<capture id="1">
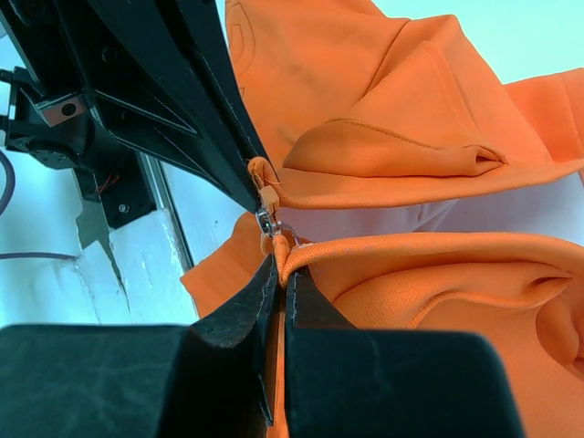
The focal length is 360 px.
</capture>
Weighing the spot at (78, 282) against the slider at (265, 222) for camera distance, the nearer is the slider at (265, 222).
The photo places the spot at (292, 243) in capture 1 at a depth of 5.7 inches.
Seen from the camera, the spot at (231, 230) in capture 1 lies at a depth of 16.6 inches.
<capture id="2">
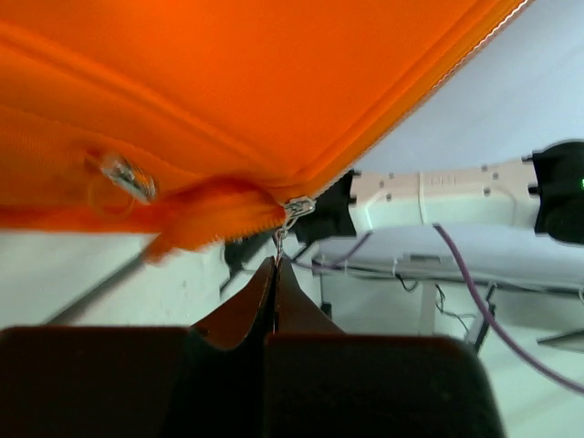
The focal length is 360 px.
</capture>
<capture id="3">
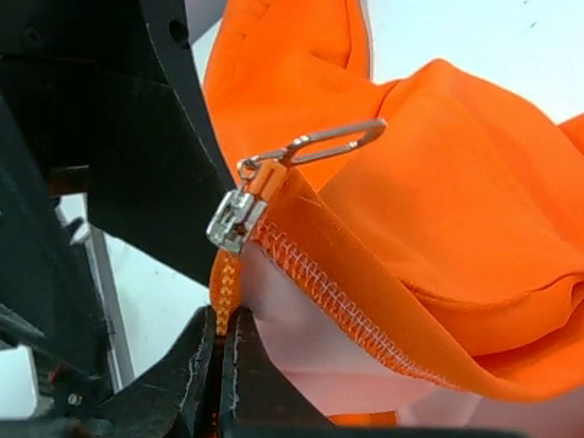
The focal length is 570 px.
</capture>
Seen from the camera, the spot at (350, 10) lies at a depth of 20.2 inches.
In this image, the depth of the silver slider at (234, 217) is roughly 5.1 inches.
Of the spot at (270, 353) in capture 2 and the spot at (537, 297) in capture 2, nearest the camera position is the spot at (270, 353) in capture 2.
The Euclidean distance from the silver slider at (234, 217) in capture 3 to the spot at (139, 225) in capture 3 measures 1.8 inches.
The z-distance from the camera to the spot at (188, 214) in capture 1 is 17.4 inches.
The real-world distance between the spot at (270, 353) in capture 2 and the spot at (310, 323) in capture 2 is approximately 2.0 inches.
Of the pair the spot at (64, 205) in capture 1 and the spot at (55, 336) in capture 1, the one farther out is the spot at (64, 205) in capture 1.
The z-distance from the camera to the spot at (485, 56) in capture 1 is 14.5 inches.
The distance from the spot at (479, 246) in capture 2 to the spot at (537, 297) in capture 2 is 7.8 inches.
